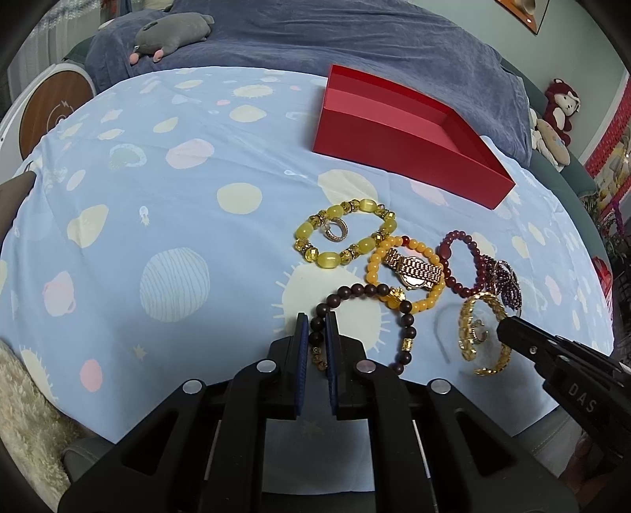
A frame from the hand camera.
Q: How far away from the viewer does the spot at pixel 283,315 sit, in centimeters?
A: 13.1
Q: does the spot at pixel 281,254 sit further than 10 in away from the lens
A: No
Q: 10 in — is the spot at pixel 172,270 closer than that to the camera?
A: Yes
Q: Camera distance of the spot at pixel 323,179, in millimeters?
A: 202
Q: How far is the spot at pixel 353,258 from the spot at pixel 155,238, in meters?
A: 0.137
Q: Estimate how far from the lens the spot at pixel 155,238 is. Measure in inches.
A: 5.4
